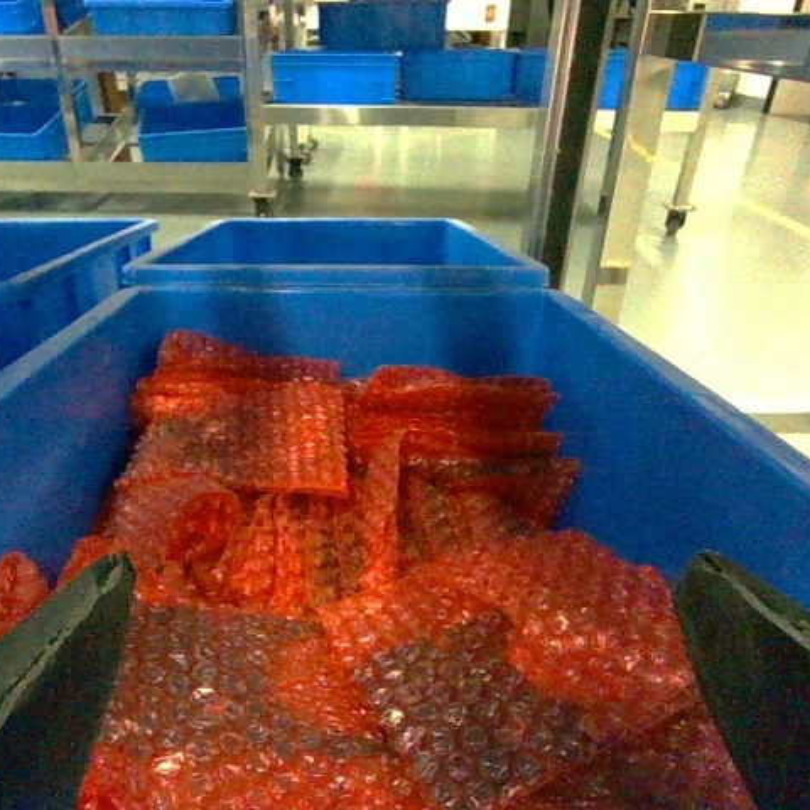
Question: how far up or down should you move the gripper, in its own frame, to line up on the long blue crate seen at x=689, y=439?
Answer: 94 mm down

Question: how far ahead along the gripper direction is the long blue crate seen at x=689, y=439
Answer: 191 mm

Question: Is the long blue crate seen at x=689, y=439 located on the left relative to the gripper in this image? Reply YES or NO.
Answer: NO

